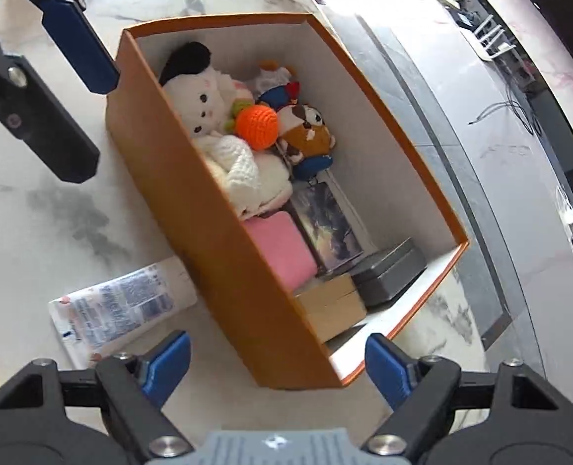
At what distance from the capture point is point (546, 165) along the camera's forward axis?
134.1 centimetres

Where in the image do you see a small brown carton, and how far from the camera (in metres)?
(331, 306), 0.310 metres

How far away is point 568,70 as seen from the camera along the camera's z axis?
1209 millimetres

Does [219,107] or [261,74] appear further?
[261,74]

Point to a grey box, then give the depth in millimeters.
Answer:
[390,271], 333 millimeters

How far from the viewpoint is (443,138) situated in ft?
4.85

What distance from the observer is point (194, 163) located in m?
0.23

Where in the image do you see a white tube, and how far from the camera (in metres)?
[120,306], 0.262 metres

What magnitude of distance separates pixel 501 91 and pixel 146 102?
1.61 metres

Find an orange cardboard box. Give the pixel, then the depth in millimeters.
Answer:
[235, 258], 246 millimeters

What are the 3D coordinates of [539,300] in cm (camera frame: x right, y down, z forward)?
(111.9, 28.7, 134.0)

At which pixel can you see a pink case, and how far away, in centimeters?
[279,248], 35.1 centimeters

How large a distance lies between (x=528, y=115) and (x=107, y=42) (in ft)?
5.85

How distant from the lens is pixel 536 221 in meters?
1.31

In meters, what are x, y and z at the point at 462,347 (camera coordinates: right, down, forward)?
(0.253, 0.162, 0.472)

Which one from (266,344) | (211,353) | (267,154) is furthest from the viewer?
(267,154)

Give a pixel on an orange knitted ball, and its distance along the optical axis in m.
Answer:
(256, 119), 0.325 m

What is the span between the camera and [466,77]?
1430mm

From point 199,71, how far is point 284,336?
0.23 meters

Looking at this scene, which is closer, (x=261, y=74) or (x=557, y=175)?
(x=261, y=74)

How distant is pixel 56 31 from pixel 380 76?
4.852 feet

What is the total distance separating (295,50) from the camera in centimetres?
38.5

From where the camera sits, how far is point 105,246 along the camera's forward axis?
0.955 feet
